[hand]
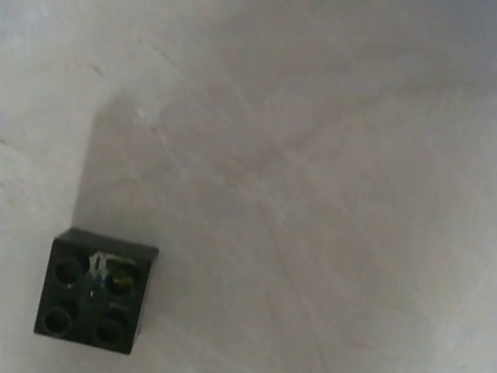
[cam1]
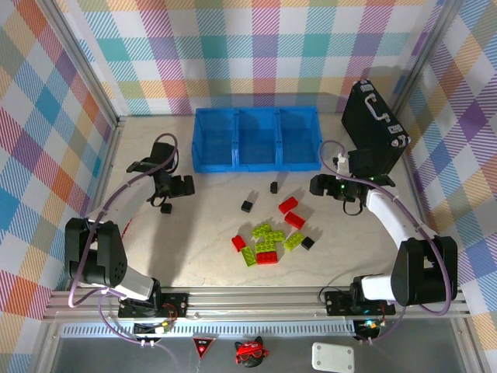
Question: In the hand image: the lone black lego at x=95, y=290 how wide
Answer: Approximately 3.2 centimeters.

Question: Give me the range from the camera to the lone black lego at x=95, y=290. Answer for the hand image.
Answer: It's about 16.5 centimeters away.

